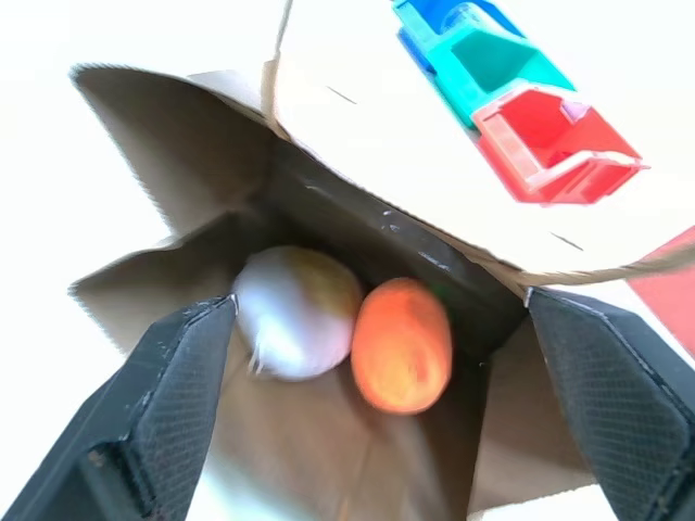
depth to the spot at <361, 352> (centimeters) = 20.7
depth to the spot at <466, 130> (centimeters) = 55.0
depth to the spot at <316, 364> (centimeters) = 20.6
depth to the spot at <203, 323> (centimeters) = 8.1
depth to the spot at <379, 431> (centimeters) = 21.4
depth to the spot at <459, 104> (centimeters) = 54.8
